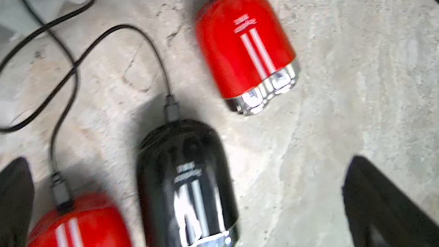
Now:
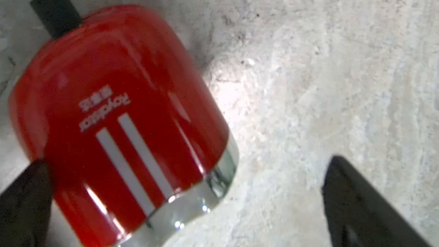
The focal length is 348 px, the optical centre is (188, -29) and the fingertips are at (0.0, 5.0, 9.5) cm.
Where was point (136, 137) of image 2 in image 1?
[258, 40]
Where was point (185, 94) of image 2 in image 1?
[277, 27]
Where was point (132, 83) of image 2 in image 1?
[257, 13]
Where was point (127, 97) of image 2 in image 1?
[255, 20]
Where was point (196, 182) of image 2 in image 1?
[284, 67]
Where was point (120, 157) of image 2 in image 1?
[251, 48]
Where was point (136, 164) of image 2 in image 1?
[257, 53]
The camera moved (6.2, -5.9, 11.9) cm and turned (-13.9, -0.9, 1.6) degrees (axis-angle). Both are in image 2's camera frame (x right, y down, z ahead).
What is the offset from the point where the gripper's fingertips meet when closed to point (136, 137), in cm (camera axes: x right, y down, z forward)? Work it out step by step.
Same point in image 1: (258, 40)
Lens distortion: small
Without the rotation = (258, 40) rotated by (13.9, 0.9, -1.6) degrees = (263, -47)
Parallax in y = -47 - 137 = -184 px
Pixels from centre = -47 - (-29) = -18 px
Depth = (focal length * move down - pixels from centre * move ahead) / parallax = (348 * (-5.9) - (-18) * 11.9) / (-184) = (-2053.2 - (-214.2)) / (-184) = -1839 / (-184) = 10.0 cm
Right of the camera ≈ -1.5 cm
Down from the camera ≈ 4.5 cm
From the fingertips = (right, down, depth) - fingertips = (-1.5, 4.5, 10.0) - (0.0, 5.0, 9.5) = (-1.5, -0.5, 0.5) cm
If I closed now, would that point be between the fingertips? maybe
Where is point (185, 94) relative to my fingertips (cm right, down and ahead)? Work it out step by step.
Same point in image 1: (277, 27)
Lens distortion: small
Without the rotation = (277, 27) rotated by (13.9, 0.9, -1.6) degrees = (282, -60)
Parallax in y = -60 - 94 = -154 px
Pixels from centre = -60 - (-29) = -31 px
Depth = (focal length * move down - pixels from centre * move ahead) / parallax = (348 * (-5.9) - (-31) * 11.9) / (-154) = (-2053.2 - (-368.9)) / (-154) = -1684.3 / (-154) = 10.9 cm
Right of the camera ≈ -0.1 cm
Down from the camera ≈ 3.6 cm
From the fingertips = (right, down, depth) - fingertips = (-0.1, 3.6, 10.9) - (0.0, 5.0, 9.5) = (-0.1, -1.4, 1.4) cm
If I closed now, would that point be between the fingertips? no
